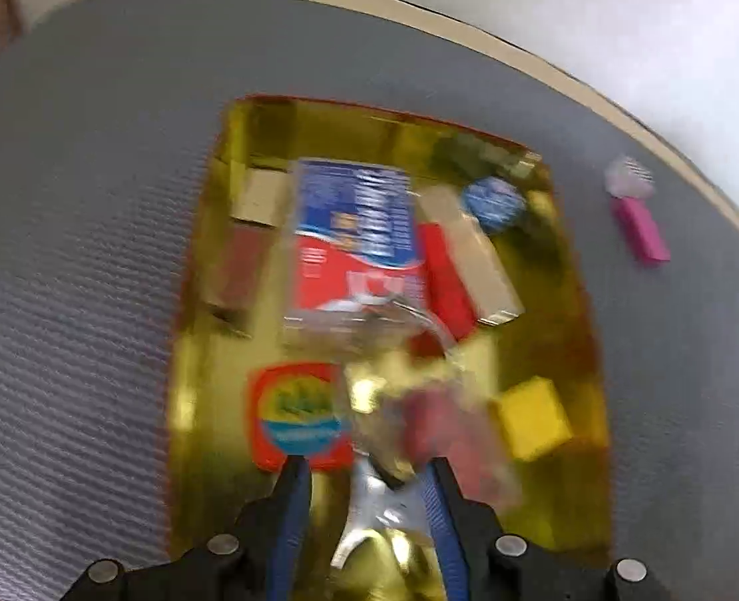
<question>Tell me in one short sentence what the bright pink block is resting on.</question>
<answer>The bright pink block is resting on the gray surface.</answer>
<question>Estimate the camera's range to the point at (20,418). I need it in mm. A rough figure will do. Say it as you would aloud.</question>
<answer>One hundred forty-three millimetres</answer>
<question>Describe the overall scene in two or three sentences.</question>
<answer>A shiny gold tray holding an assortment of small items, including blocks and a blue-and-red package, sits on a gray table. A couple of small objects lie outside it, and dark gripper fingers reach in from the bottom. The picture is somewhat blurry.</answer>
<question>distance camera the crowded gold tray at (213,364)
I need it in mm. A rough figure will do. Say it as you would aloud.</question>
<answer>One hundred seventy-seven millimetres</answer>
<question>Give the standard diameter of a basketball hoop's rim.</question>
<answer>18 inches (about 46 cm)</answer>
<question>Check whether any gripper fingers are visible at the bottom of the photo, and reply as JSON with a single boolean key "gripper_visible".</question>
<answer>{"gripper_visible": true}</answer>
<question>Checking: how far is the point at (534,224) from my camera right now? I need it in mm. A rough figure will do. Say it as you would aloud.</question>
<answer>Two hundred twenty-four millimetres</answer>
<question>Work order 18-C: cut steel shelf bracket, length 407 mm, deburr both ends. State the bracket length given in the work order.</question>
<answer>The bracket length is 407 mm.</answer>
